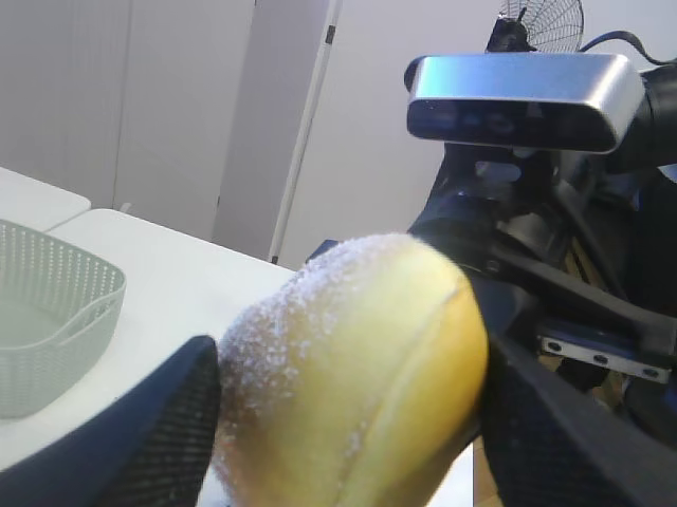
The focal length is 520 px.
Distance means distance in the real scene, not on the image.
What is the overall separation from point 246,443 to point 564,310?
14.7cm

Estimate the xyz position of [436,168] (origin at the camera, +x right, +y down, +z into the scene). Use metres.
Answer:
(0.272, -0.191, 1.465)

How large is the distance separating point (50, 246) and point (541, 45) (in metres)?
1.823

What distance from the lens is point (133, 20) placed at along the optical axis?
155.0cm

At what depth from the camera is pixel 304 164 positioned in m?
1.460

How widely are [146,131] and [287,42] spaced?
1.993 ft

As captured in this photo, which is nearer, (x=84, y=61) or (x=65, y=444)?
(x=65, y=444)

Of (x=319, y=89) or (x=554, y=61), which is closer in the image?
(x=554, y=61)

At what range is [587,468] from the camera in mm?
71

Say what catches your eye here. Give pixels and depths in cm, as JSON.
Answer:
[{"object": "bread", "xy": [361, 371], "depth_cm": 9.4}, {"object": "basket", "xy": [53, 305], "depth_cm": 54.9}]

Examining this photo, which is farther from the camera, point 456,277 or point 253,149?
point 253,149

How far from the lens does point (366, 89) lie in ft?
4.463

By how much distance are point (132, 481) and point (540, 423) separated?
0.207 ft

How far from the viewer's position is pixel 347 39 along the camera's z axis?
51.70 inches

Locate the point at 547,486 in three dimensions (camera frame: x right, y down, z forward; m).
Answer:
(0.033, 0.040, 0.083)

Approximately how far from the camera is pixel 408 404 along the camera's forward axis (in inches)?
3.69

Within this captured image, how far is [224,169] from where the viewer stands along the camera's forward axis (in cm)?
177.9

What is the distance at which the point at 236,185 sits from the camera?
173.5 centimetres
